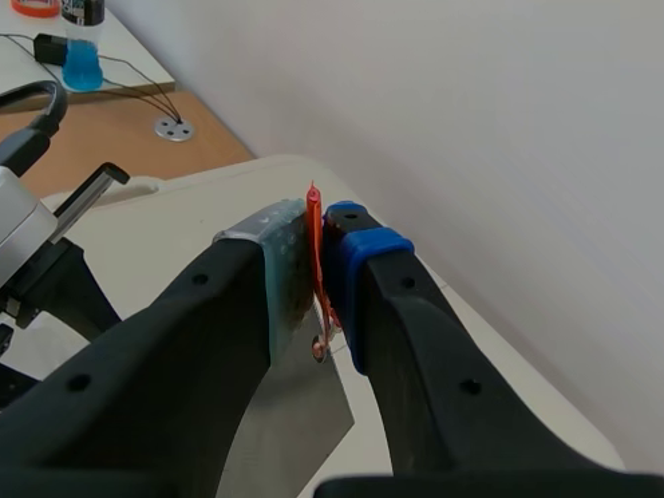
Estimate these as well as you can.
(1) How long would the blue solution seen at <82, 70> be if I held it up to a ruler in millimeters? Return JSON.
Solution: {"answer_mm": 94}
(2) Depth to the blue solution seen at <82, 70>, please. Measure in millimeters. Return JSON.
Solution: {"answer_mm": 987}
